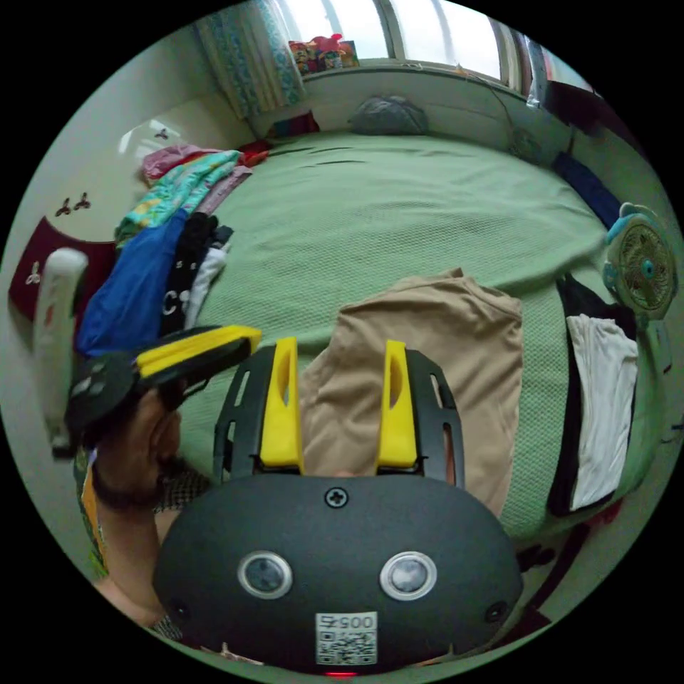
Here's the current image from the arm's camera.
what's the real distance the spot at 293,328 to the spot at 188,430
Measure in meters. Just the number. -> 0.327
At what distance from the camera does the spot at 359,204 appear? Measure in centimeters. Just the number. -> 45.6
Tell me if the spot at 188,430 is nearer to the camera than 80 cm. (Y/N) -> Y
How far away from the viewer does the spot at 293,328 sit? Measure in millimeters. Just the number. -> 345
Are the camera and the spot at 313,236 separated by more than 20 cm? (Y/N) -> Y
